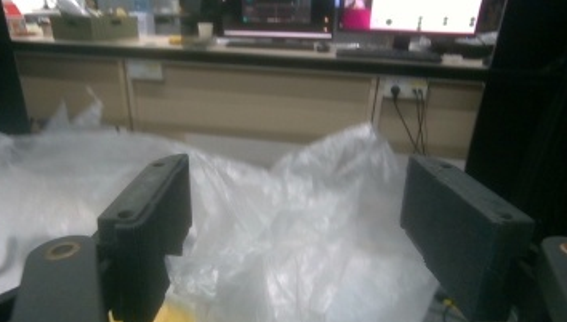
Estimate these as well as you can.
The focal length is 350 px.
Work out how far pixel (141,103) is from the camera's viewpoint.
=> 172.1 cm from the camera.
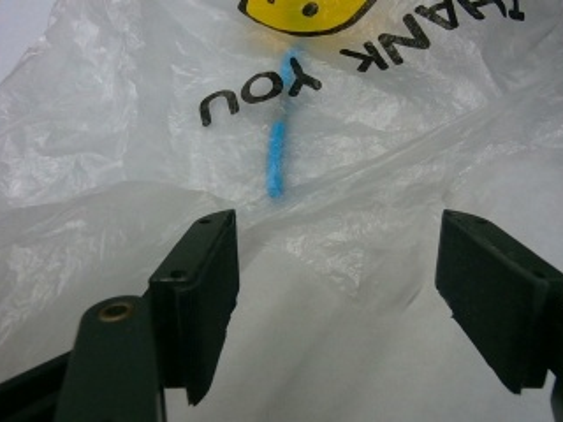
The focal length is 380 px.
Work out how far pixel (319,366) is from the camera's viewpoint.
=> 15.0 cm from the camera.
